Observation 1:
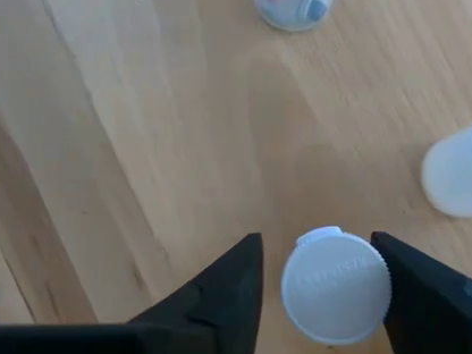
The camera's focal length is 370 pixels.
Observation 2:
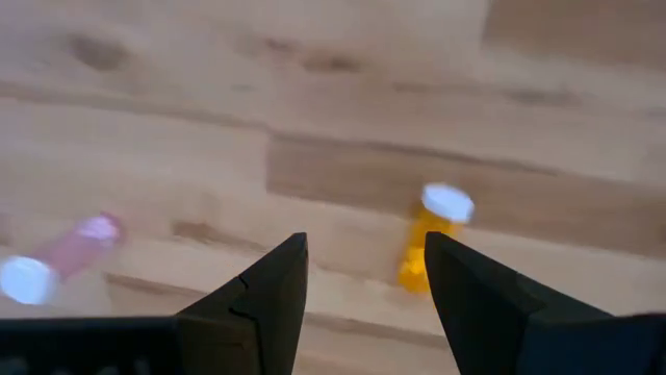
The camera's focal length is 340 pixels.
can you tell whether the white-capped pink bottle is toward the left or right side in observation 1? right
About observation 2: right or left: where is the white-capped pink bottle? left
